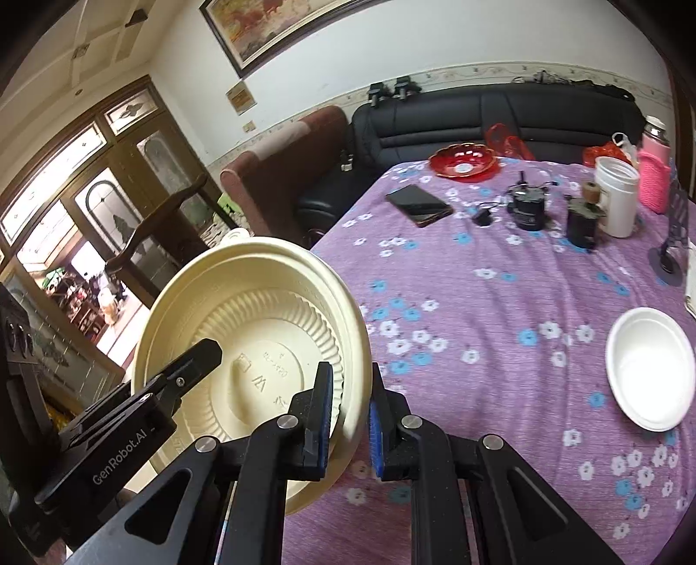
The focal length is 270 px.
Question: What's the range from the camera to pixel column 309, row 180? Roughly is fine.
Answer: 57 inches.

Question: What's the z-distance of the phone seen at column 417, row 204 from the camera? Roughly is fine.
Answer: 19 inches.

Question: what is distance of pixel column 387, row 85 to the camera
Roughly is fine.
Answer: 49 inches.

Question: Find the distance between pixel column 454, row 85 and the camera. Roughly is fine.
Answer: 42 inches.

